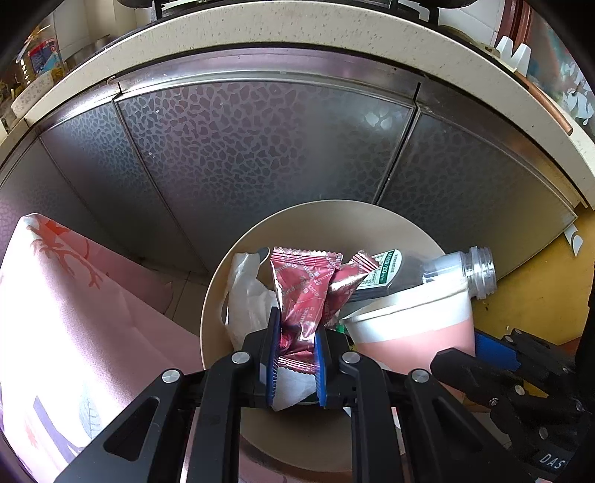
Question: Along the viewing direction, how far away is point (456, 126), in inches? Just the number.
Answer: 6.3

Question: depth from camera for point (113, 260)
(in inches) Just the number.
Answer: 13.0

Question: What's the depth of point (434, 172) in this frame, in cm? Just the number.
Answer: 21.9

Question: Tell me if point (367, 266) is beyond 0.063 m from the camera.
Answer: yes

